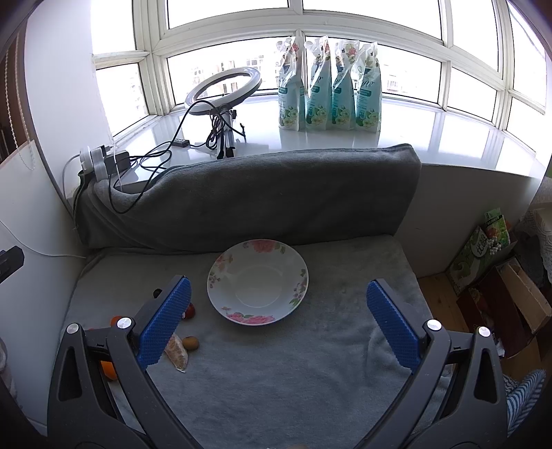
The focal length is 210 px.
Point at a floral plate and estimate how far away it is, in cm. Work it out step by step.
Position in the image: (257, 281)
Endpoints: (209, 298), (306, 266)
Apparent span = sqrt((306 - 209)**2 + (298 - 266)**2) = 102 px
True span ~ 17.8 cm
Depth = focal length * true span / apparent span = 210 * 17.8 / 102 = 36.6 cm
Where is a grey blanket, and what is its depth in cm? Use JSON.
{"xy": [309, 195], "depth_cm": 36.2}
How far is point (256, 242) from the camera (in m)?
0.42
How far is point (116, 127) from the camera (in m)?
0.65
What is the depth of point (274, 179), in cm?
34.0
